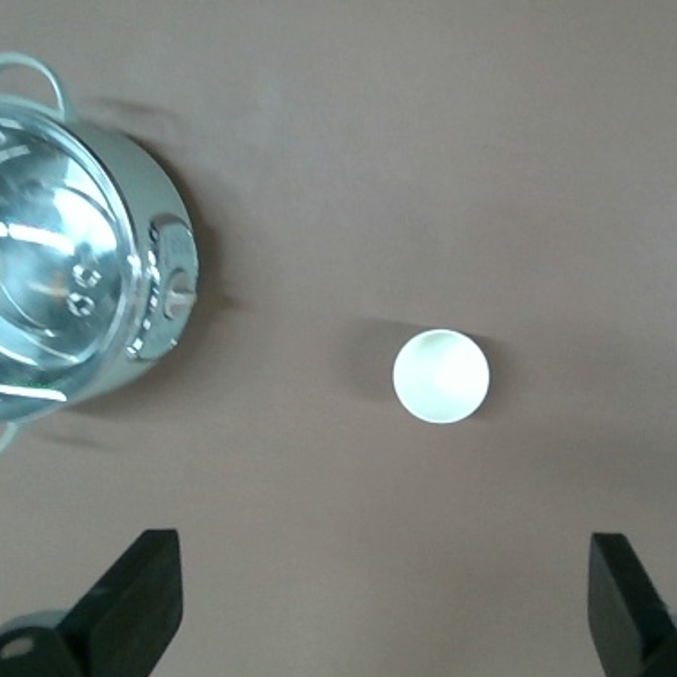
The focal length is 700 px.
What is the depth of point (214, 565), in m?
0.670
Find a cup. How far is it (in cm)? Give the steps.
Position in the image: (441, 373)
Opposite edges: (393, 377), (488, 377)
Apparent size = 488 - 393 = 95 px
True size ≈ 7.7 cm
Distance = focal length * true size / apparent size = 700 * 7.7 / 95 = 56.7 cm
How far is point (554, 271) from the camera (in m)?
0.638
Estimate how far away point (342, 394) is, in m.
0.653
